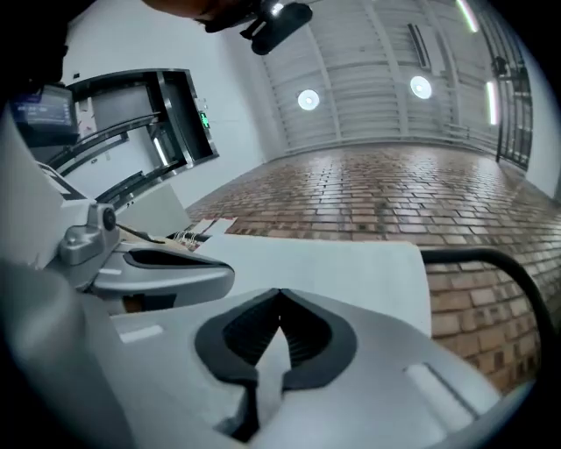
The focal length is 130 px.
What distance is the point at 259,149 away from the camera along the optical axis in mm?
3046

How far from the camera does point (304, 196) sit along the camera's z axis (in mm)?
850

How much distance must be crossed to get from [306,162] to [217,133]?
69.98 inches

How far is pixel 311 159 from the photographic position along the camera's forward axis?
1.999 metres

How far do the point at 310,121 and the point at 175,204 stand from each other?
3507mm

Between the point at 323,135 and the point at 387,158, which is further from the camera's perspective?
the point at 323,135

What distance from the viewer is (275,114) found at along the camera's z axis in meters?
2.893

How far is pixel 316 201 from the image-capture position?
29.85 inches

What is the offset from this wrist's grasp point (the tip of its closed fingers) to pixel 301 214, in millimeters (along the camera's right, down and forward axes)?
(112, -101, 578)

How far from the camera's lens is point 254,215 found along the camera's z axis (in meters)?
0.831

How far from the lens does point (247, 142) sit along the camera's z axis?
2736 millimetres

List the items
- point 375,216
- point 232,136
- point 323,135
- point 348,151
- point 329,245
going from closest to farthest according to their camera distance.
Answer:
point 329,245, point 375,216, point 348,151, point 232,136, point 323,135

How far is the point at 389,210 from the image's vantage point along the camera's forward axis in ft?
1.681

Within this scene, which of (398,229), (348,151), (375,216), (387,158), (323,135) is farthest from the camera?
(323,135)

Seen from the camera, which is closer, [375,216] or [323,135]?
[375,216]

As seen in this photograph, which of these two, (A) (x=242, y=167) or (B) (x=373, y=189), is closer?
(B) (x=373, y=189)

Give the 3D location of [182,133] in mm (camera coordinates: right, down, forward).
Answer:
(-1608, -1462, 1606)

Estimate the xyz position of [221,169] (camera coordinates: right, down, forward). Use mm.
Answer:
(-1112, -994, 2216)

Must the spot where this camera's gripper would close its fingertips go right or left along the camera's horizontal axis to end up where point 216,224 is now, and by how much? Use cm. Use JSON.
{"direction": "left", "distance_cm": 45.4}

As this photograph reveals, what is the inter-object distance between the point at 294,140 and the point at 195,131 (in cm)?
246.4

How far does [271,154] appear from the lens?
3.321m

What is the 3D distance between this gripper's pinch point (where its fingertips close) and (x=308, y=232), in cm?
46.4

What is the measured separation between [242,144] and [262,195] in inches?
88.35

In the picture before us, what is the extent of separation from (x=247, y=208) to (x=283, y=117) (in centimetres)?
342.8

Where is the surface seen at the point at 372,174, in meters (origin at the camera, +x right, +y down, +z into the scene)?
(0.728, -0.397, 0.901)

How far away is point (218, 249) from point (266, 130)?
3.754 m
